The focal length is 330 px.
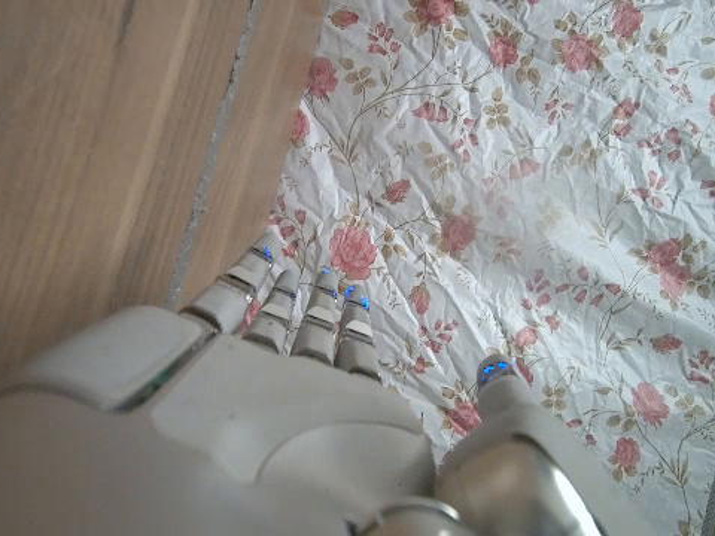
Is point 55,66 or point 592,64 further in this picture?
point 592,64

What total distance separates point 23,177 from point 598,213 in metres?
0.70

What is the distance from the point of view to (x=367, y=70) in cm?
55.5

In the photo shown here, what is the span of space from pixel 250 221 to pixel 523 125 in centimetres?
46.3

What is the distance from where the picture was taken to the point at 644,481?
0.57 metres

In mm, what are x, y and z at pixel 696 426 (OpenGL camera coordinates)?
(567, -247, -582)

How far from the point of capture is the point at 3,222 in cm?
11.3

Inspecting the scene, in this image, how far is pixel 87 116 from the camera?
0.14 metres

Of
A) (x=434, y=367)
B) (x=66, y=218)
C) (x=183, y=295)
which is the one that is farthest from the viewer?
(x=434, y=367)

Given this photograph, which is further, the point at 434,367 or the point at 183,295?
the point at 434,367

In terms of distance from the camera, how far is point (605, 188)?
58.0cm

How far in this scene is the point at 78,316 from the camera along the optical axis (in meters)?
0.16

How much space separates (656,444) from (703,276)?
27.4 centimetres

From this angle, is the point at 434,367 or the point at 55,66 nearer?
the point at 55,66

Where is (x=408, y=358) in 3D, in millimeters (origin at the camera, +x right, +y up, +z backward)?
(82, -135, -538)

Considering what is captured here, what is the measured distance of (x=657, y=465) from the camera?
1.876 ft

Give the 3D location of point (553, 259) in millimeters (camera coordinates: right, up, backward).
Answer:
(320, 11, -565)

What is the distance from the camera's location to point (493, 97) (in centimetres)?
56.6

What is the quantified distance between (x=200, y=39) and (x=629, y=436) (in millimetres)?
764

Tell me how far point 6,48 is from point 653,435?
82.9cm

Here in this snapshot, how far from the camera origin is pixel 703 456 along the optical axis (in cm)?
58.2

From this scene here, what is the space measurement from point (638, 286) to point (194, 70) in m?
0.69

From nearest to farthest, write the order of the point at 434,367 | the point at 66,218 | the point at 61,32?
1. the point at 61,32
2. the point at 66,218
3. the point at 434,367
